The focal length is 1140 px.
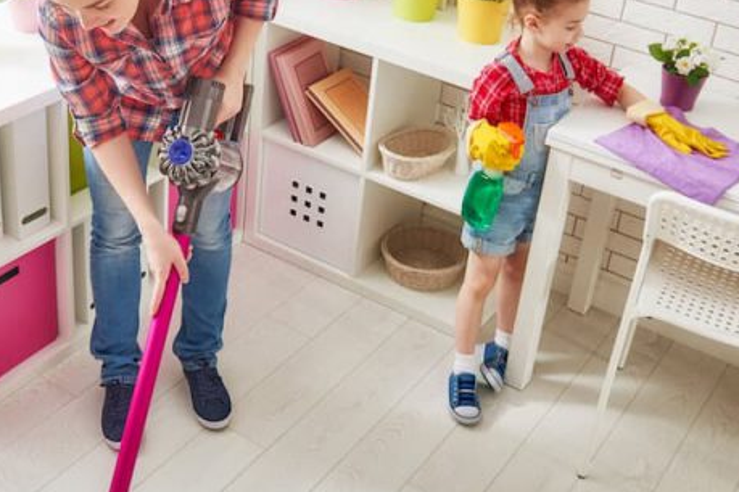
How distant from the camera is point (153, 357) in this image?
6.56 feet

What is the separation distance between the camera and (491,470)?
2581 mm

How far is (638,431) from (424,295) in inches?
26.4

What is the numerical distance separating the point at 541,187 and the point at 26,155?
44.7 inches

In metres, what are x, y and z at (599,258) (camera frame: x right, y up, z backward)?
(0.60, -0.03, -3.04)

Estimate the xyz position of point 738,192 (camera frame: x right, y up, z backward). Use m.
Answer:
(0.73, 0.11, -2.30)

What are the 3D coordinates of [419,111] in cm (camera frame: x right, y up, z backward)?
(13, 36, -309)

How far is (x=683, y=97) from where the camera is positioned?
2.53 meters

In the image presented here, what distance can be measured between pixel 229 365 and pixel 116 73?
96 centimetres

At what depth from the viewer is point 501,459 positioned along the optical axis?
2.62 metres

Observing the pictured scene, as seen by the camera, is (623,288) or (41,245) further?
(623,288)

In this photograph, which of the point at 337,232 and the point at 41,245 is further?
the point at 337,232

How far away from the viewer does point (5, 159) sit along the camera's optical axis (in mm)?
2405

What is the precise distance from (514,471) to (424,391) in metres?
0.31

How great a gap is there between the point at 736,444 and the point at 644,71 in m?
0.90

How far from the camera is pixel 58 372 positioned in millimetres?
2719

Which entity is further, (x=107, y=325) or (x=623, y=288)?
(x=623, y=288)

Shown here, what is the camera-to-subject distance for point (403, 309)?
305cm

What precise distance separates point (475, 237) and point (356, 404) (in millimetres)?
486

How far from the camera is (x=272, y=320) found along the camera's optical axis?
2970 millimetres

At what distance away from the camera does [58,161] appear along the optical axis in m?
2.51
